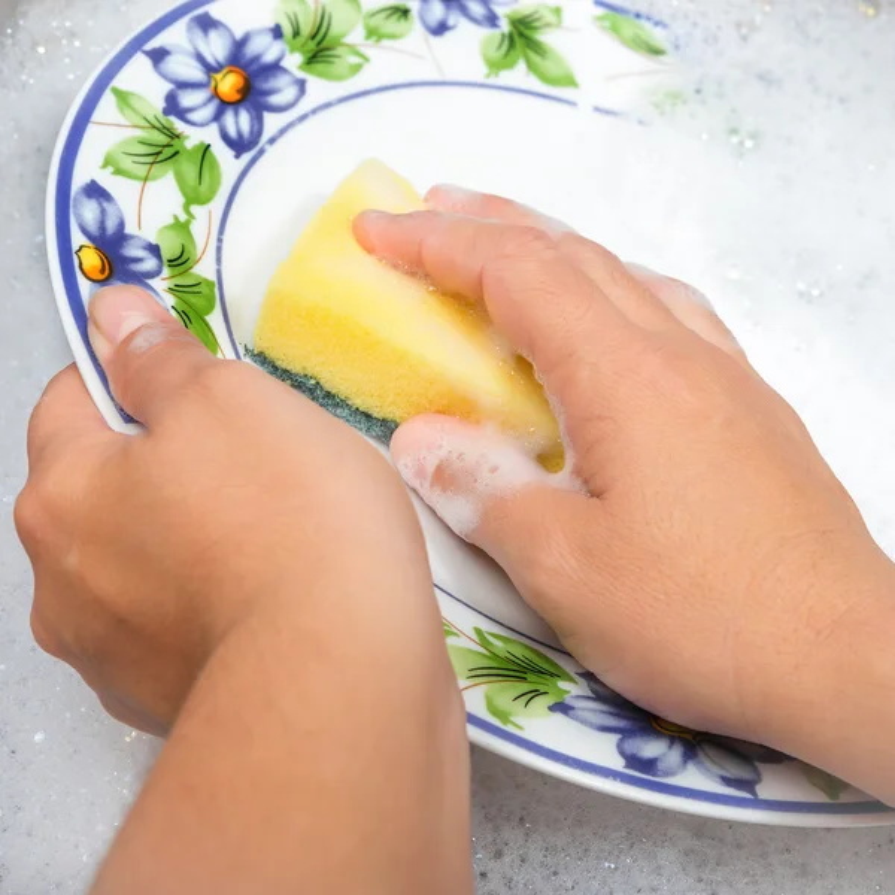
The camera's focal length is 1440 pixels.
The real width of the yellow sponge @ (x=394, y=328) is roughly 2.1 inches.
